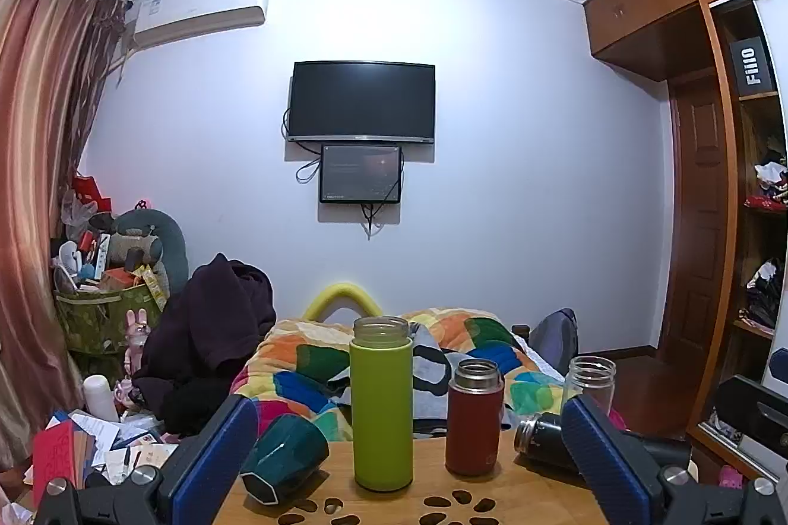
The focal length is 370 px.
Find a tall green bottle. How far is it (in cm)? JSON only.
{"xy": [382, 353], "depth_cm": 32.7}
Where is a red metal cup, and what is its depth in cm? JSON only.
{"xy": [474, 409], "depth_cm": 36.3}
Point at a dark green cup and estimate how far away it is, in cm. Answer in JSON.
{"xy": [290, 449], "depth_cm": 32.5}
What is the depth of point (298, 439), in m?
0.34
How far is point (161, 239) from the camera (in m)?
1.55
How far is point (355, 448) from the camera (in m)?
0.35
